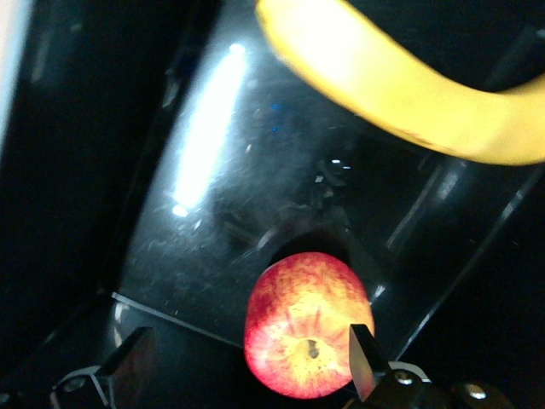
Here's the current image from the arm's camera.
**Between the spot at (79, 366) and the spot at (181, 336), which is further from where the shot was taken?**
It would be the spot at (181, 336).

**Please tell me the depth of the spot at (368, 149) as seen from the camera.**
Estimated at 19.3 cm.

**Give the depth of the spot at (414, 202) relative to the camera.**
I'd say 20.2 cm.

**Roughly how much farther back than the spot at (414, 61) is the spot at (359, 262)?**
6.8 cm more distance.

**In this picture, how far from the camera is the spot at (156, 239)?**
21.5 cm.

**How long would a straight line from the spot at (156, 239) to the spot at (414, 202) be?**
roughly 16.5 cm

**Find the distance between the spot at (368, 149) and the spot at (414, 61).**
5.7 cm or so.

